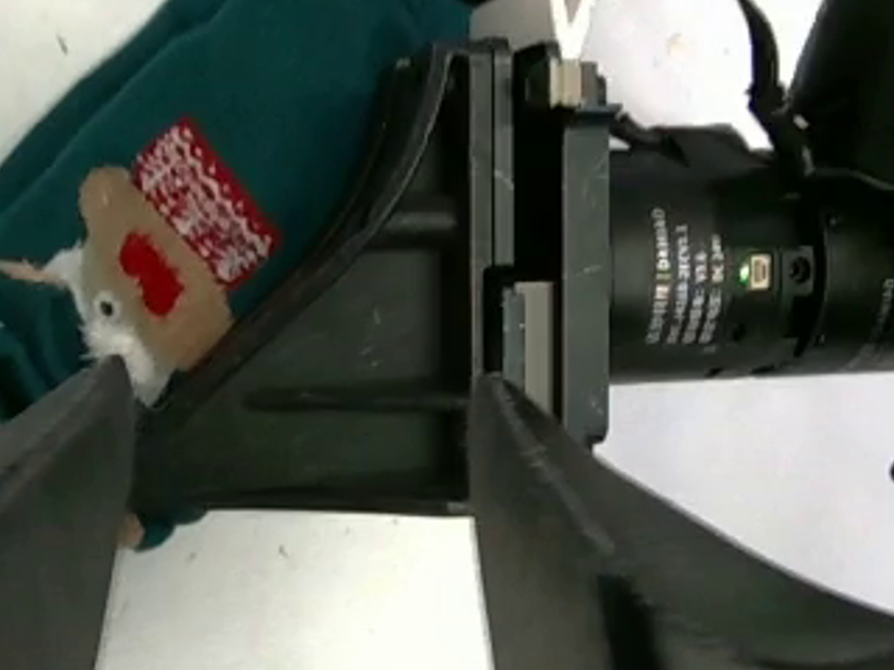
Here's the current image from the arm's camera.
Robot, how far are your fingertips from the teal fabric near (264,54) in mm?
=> 140 millimetres away.
